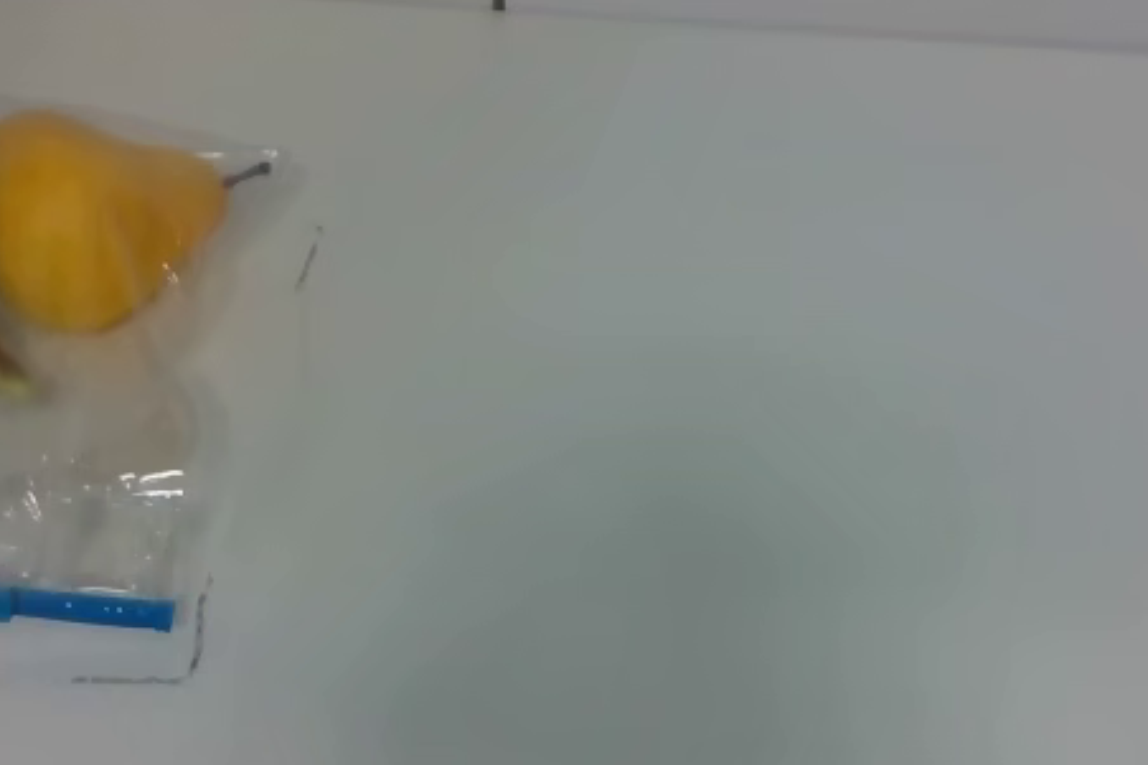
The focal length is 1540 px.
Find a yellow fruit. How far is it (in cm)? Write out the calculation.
Pixel: (90, 217)
Opposite edges: (55, 326), (110, 136)
Apparent size = √((110 - 55)² + (326 - 136)²) = 198 px
Actual size ≈ 6.7 cm
Distance = focal length · actual size / apparent size = 1540 · 6.7 / 198 = 52.1 cm
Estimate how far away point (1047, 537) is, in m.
0.494
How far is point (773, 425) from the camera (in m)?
0.525
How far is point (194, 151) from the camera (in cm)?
61.6
